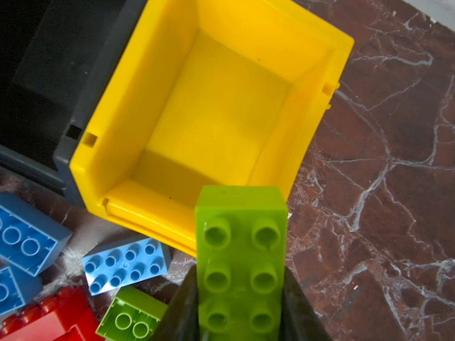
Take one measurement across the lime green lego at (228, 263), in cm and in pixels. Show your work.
True size ≈ 2.9 cm
Endpoints: (197, 263), (284, 263)
Size in pixels = 284 - 197 = 87 px
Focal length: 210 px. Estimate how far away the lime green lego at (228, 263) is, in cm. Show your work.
Distance from the camera = focal length * true size / size in pixels = 210 * 2.9 / 87 = 7.0 cm
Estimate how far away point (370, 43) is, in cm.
22.1
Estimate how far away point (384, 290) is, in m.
0.227
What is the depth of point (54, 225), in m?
0.184
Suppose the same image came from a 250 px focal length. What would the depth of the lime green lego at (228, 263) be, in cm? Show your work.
Distance from the camera = focal length * true size / size in pixels = 250 * 2.9 / 87 = 8.3 cm
